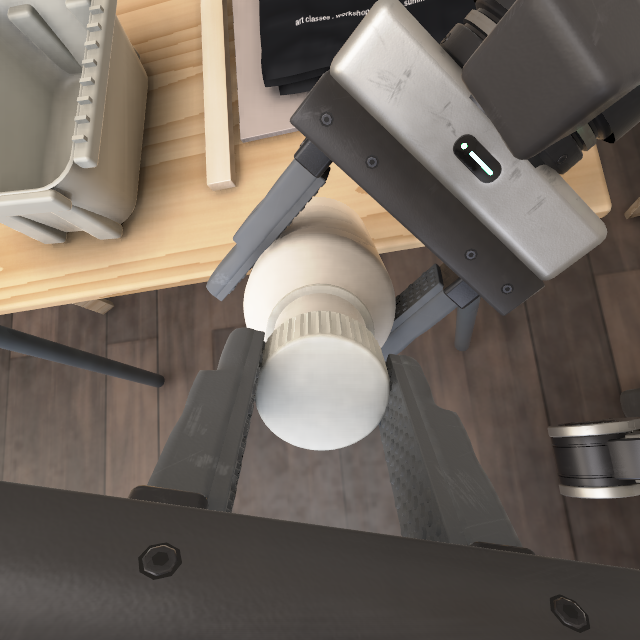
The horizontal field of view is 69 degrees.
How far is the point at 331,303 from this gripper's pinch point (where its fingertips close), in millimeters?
22

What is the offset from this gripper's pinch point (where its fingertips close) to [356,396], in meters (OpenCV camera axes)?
(0.010, 0.006, -0.015)

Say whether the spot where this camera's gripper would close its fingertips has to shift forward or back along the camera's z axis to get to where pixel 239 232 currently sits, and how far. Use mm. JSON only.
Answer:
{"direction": "forward", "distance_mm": 44}

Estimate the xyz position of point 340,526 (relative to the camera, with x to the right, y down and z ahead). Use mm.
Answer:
(46, 460, 1045)

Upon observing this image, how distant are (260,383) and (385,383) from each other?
0.118 feet

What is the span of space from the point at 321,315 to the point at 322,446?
0.131 ft

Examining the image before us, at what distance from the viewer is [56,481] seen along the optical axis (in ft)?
3.973

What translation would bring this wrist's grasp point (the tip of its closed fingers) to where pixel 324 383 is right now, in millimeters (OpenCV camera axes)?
(1, 2, -17)

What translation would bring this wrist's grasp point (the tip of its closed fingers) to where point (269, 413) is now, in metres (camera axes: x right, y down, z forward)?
(-0.015, 0.012, -0.014)

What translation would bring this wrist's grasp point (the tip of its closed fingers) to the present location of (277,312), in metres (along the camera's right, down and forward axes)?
(-0.016, -0.018, 0.016)

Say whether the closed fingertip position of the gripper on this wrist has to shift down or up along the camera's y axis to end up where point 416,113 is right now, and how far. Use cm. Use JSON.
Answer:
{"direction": "up", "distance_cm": 8.2}

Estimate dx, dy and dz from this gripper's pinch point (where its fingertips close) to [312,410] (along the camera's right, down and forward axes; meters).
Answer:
(-0.003, 0.011, -0.014)

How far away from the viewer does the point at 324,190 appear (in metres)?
0.381

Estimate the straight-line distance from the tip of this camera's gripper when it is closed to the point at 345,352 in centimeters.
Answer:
2.3

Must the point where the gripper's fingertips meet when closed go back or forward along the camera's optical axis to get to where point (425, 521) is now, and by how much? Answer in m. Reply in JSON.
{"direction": "back", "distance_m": 0.059}

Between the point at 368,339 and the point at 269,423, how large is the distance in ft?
0.127

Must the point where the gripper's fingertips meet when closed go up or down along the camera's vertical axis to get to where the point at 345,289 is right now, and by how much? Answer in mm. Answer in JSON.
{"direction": "up", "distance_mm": 27}

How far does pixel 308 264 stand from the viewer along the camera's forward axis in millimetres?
174

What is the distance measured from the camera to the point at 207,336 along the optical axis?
47.54 inches

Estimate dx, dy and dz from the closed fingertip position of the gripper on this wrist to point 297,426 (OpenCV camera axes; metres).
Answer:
(-0.007, 0.016, -0.012)
